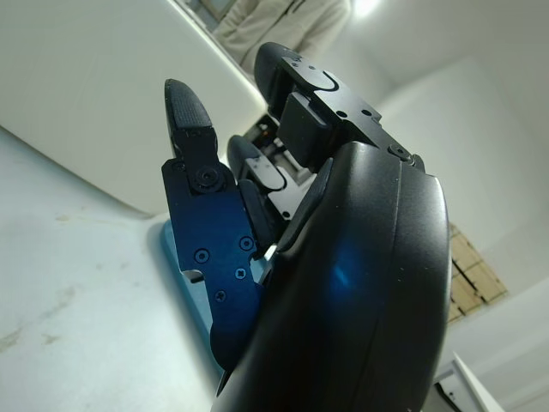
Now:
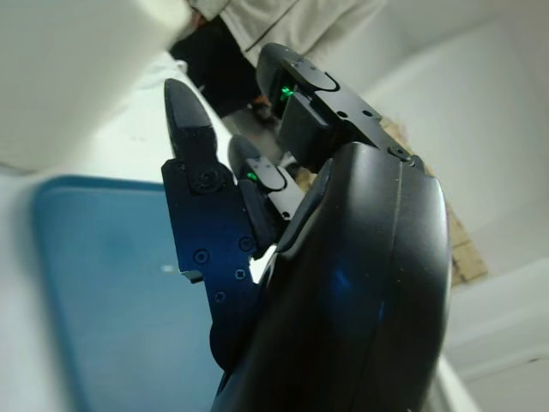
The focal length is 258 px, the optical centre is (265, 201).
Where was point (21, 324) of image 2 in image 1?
[164, 308]
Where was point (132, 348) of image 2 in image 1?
hidden
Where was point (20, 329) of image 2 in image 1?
[164, 312]
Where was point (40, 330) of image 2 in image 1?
[177, 312]
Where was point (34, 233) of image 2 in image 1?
[157, 236]
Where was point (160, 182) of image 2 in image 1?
hidden
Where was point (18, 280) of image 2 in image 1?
[154, 273]
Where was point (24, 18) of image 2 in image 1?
[164, 65]
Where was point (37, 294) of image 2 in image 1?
[168, 285]
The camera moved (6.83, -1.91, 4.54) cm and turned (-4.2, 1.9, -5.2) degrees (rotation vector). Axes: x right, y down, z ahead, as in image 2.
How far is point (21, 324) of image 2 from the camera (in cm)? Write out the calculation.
In image 1: (164, 308)
Lens distortion: too large to triangulate
Depth ≈ 17.0 cm
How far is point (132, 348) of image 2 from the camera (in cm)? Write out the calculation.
In image 1: hidden, so can't triangulate
Depth ≈ 21.1 cm
